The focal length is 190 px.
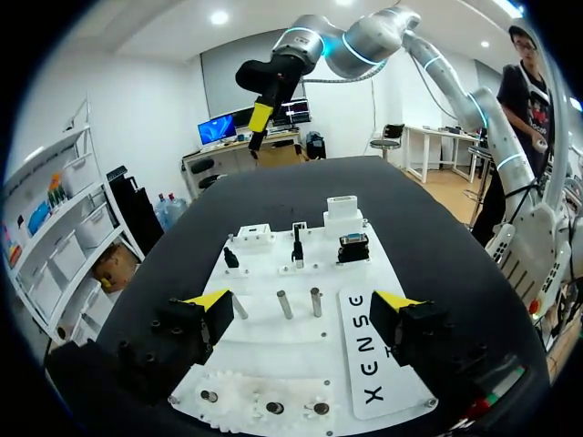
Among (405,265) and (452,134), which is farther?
(452,134)

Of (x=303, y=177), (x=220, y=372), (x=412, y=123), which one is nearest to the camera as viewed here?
(x=220, y=372)

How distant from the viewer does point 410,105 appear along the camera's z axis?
2.05 metres

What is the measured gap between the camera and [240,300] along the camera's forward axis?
0.696 ft

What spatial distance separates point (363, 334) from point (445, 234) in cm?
23.2

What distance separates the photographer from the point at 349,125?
2.66 m

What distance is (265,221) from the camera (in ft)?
1.26

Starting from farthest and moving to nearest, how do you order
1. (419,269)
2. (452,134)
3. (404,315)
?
(452,134) → (419,269) → (404,315)

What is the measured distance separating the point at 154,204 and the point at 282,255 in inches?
87.15

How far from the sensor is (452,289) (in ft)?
0.57

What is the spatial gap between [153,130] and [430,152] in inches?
157.19

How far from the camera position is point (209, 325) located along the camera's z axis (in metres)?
0.07

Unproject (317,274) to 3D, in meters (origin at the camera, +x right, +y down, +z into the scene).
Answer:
(0.021, 0.066, 0.236)

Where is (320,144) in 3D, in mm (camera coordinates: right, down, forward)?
(290, -1151, 2653)

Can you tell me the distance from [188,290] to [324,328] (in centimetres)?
20.4

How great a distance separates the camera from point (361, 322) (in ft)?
0.55

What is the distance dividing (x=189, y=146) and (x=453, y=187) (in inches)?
153.95

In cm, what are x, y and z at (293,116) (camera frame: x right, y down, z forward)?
(-10.1, -160.4, 260.5)

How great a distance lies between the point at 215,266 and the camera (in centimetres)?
27.5

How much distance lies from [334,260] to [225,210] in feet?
1.08

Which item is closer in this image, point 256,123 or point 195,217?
point 256,123

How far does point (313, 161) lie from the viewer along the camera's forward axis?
0.77 meters

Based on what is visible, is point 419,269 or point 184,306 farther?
point 419,269
